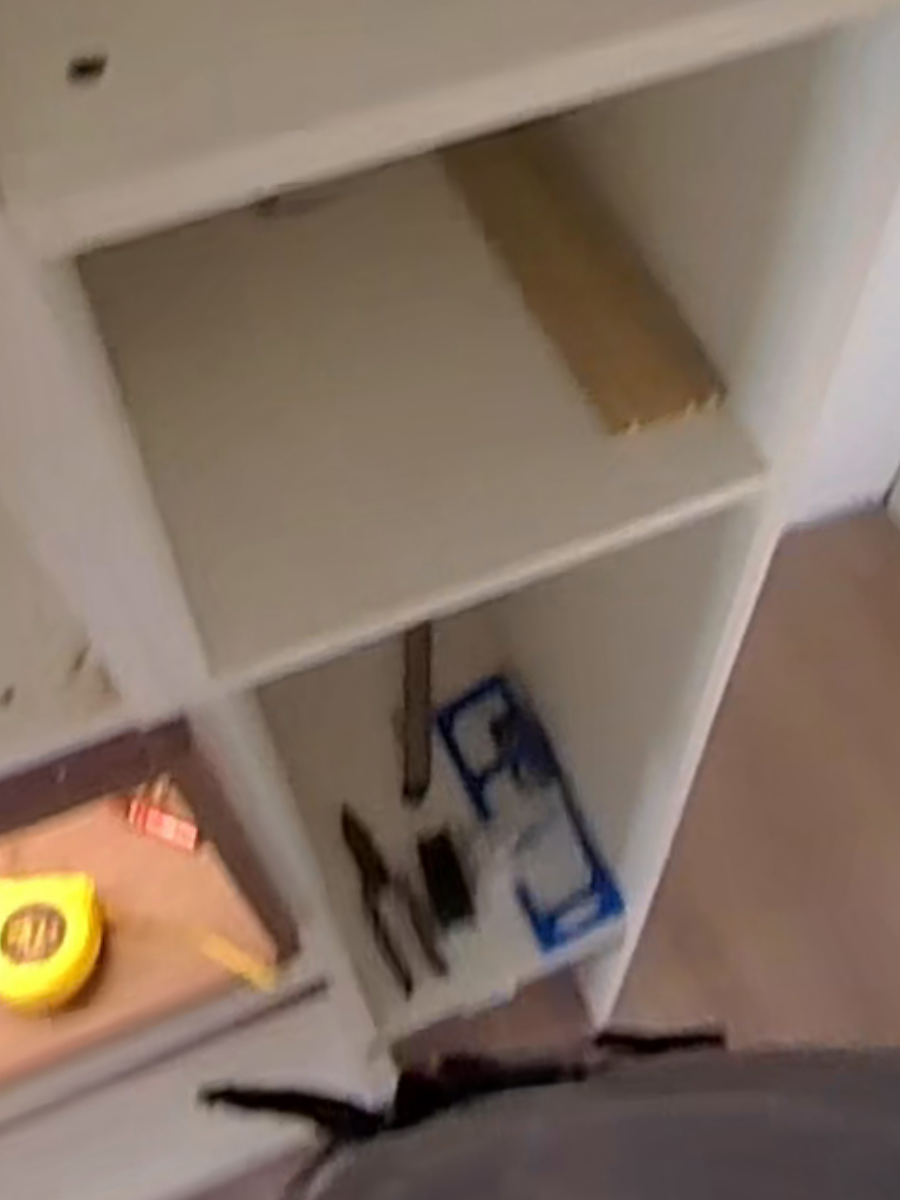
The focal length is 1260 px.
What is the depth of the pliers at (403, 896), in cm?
131.1
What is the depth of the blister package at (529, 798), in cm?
134.0
